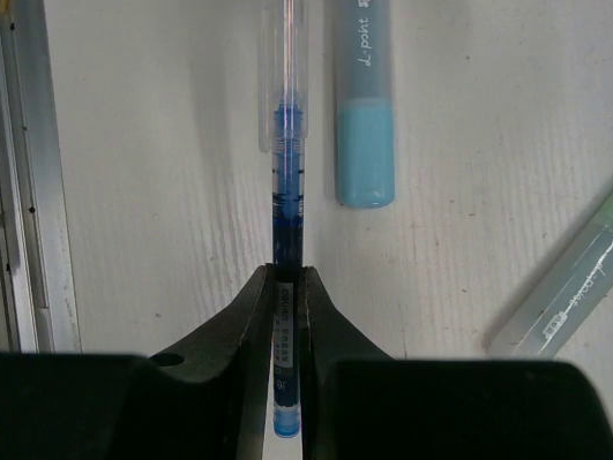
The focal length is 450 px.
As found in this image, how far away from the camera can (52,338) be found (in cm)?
22.3

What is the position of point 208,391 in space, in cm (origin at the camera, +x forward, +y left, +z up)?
(5.4, 1.2, -1.9)

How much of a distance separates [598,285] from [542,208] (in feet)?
0.130

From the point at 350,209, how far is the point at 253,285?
0.092m

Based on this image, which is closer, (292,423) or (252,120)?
(292,423)

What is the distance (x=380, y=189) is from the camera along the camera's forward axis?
19.0 centimetres

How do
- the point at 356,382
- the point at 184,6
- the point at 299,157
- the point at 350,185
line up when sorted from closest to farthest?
the point at 356,382
the point at 299,157
the point at 350,185
the point at 184,6

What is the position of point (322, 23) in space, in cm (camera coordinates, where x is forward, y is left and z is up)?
(20.6, -0.7, 9.5)

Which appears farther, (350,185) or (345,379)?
(350,185)

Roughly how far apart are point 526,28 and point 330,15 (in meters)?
0.088

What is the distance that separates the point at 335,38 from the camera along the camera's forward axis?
8.11 inches

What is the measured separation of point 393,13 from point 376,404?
20.8cm

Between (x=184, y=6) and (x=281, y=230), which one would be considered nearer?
(x=281, y=230)

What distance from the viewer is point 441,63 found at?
0.665 feet

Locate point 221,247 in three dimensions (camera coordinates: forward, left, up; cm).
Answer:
(21.3, 4.0, -0.8)

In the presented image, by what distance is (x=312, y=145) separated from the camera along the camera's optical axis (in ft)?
0.684

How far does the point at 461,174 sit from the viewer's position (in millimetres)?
203

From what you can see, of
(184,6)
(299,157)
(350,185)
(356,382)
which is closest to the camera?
(356,382)

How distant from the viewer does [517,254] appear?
202 mm

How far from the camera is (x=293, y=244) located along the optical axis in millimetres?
141

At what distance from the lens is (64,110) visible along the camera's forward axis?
0.218 meters

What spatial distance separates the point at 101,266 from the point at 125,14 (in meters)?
0.122

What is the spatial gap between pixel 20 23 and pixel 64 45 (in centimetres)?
3.1
